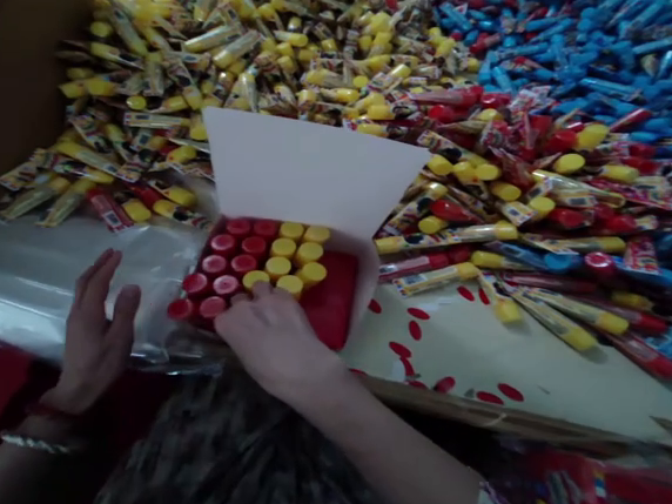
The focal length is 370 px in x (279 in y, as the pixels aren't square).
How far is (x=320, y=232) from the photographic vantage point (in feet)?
1.372

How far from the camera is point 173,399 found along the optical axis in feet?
1.646

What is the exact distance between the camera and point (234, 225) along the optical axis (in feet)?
1.322

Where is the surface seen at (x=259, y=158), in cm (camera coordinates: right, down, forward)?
(-6.3, -10.2, 28.9)

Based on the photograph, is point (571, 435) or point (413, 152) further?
point (571, 435)

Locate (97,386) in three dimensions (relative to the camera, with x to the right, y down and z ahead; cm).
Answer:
(-19.2, 14.0, 31.0)

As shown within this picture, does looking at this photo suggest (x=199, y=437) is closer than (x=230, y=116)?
No

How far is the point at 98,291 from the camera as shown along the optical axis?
1.093ft

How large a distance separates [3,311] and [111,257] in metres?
0.201

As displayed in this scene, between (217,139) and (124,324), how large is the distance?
0.230 m

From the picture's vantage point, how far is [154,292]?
42.2 cm

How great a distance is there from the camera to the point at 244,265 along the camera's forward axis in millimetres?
390

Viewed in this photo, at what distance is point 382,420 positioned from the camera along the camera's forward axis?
11.41 inches

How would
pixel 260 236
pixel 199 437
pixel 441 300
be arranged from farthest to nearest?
pixel 441 300
pixel 199 437
pixel 260 236

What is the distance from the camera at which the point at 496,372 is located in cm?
49.4

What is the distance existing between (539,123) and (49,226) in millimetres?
726

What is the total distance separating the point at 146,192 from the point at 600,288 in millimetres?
660

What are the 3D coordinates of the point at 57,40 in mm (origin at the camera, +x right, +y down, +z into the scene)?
(-404, -402, 435)

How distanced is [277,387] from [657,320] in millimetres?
497

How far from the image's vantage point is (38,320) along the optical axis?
415 millimetres

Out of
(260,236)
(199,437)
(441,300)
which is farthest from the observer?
(441,300)

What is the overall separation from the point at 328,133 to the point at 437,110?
361mm

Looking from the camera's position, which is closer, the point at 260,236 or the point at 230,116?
the point at 230,116
